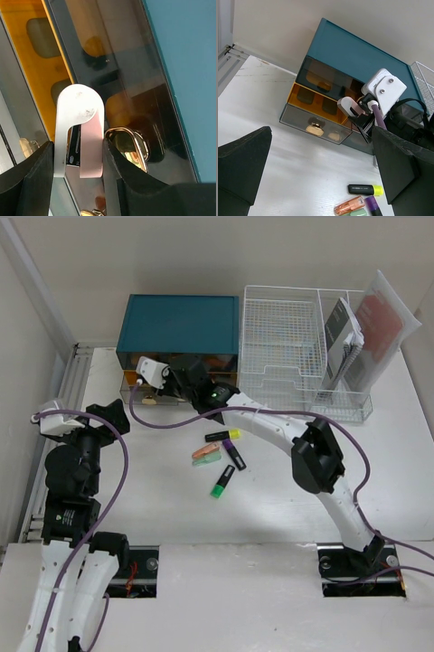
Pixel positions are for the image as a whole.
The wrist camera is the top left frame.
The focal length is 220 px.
- end effector tip to the white-and-pink mini stapler @ 77,110 distance: 2.6cm.
